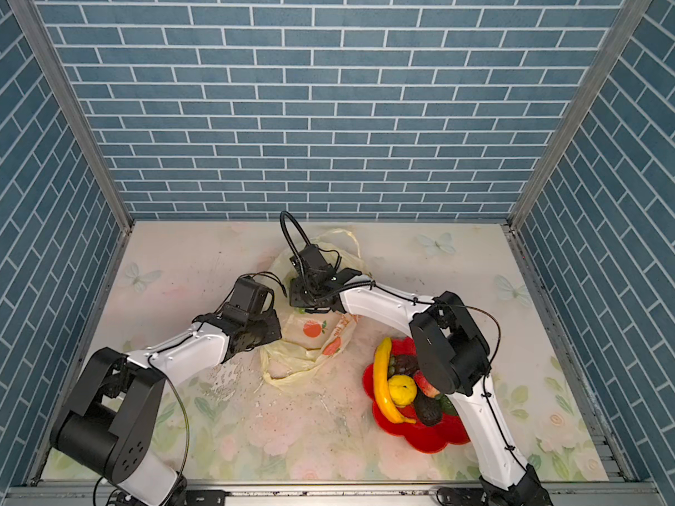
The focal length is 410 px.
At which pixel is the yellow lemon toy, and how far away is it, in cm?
(403, 389), 84.4 cm
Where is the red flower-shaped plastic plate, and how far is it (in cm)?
(436, 438), 80.7 cm
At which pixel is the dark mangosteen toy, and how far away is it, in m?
(399, 364), 0.890 m
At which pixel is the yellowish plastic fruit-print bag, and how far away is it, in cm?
(309, 342), 98.2 cm
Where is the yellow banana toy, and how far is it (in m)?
(381, 361), 0.872 m
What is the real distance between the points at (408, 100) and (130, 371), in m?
0.834
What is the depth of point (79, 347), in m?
1.023
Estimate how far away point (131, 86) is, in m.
0.943
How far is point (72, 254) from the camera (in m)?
0.991
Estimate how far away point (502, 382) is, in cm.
91.9
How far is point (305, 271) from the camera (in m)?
0.817
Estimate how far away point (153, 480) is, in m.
0.588
